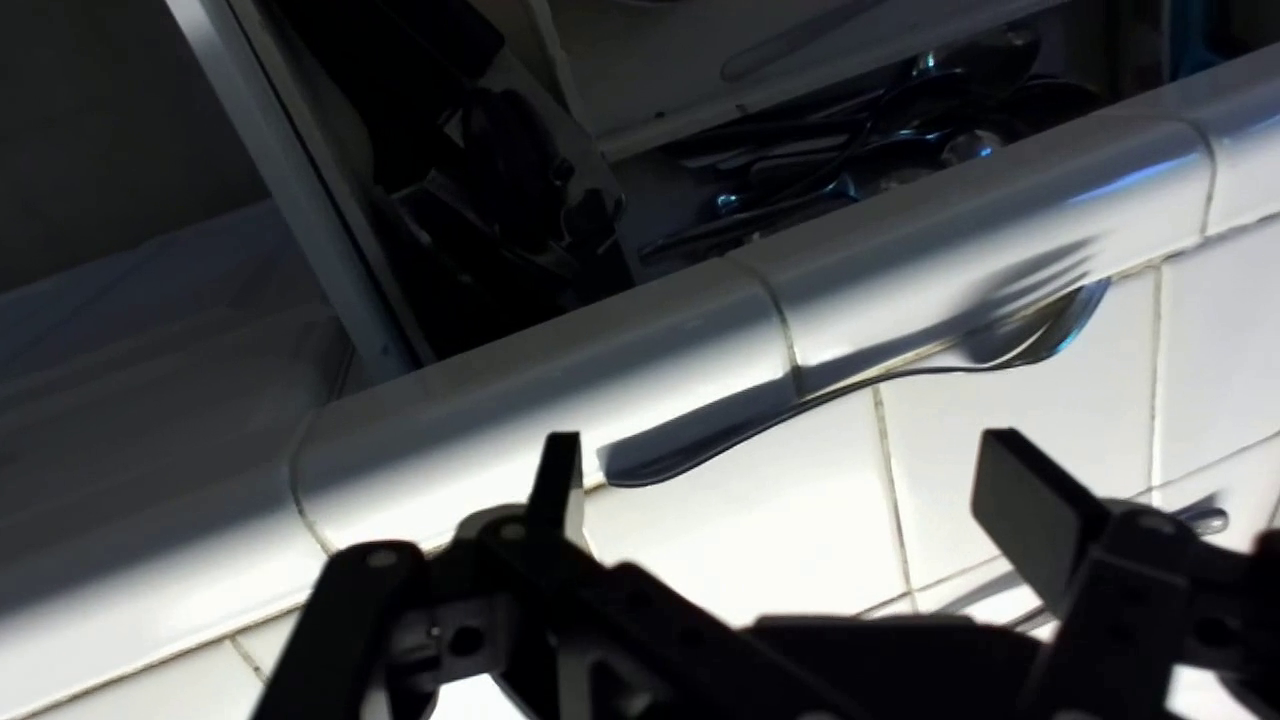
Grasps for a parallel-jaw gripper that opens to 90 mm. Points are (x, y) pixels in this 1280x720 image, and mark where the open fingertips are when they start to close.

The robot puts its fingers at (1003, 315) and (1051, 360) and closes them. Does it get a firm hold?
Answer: Yes

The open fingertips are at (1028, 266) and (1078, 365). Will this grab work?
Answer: Yes

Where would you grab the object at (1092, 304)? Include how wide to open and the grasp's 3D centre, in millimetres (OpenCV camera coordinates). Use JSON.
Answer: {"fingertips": [[1017, 272], [1082, 359]], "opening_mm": 48, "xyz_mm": [136, -16, 245]}

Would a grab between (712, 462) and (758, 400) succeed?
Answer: No

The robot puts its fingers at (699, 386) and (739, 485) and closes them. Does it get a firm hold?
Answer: Yes

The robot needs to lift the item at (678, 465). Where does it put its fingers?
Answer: [[724, 399], [744, 462]]

